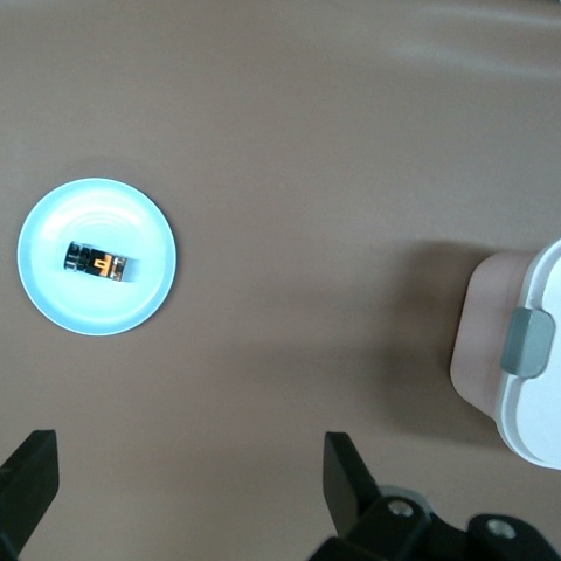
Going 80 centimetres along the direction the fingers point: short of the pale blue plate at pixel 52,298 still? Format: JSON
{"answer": false}
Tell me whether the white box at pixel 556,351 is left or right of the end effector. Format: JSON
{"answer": "right"}
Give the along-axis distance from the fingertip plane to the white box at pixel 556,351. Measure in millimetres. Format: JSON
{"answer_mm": 261}
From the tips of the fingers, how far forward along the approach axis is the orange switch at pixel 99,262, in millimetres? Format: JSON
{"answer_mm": 361}
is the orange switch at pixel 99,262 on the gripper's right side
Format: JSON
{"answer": false}
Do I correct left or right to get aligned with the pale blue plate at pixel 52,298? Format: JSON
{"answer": "left"}
